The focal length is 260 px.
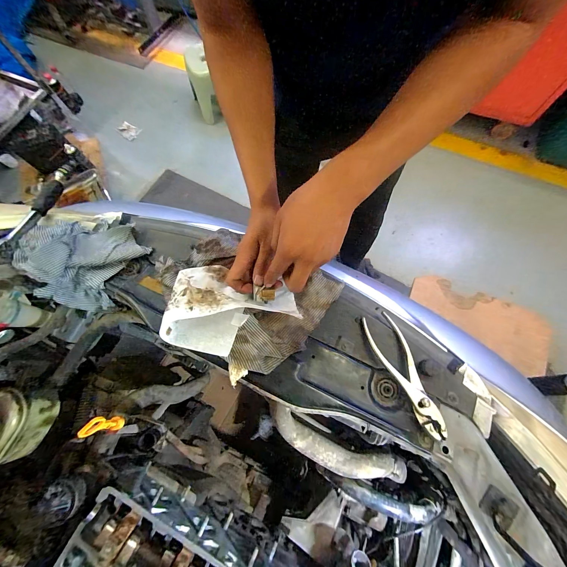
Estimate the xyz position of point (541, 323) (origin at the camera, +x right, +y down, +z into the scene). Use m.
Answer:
(1.172, 0.184, 1.175)

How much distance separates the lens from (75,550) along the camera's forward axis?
0.38m

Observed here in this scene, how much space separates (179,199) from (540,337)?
1.84m

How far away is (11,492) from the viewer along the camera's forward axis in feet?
1.56

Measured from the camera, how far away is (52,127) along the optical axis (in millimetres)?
1441

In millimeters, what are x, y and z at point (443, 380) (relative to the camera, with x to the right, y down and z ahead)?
(257, 156, 416)

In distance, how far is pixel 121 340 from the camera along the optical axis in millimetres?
704

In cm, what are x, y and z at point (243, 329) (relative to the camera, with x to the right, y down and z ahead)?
(-6.1, 7.2, 39.8)

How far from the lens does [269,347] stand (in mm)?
399

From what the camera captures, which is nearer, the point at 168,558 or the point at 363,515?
the point at 168,558

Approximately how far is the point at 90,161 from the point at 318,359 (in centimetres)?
172.4

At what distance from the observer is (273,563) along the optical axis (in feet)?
1.46

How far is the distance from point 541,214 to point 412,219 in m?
0.63

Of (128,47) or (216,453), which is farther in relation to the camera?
(128,47)

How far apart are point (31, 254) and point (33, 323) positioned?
0.418 feet

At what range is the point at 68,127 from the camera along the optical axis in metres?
1.52

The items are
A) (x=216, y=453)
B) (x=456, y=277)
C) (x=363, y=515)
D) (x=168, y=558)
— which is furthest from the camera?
(x=456, y=277)

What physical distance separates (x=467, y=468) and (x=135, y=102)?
2290 mm

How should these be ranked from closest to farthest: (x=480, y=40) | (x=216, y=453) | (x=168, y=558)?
1. (x=480, y=40)
2. (x=168, y=558)
3. (x=216, y=453)

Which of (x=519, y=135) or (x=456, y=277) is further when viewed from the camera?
(x=519, y=135)

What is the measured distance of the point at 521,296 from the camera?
48.62 inches

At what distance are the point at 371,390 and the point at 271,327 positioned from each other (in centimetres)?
18.3

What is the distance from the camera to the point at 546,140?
1.48m
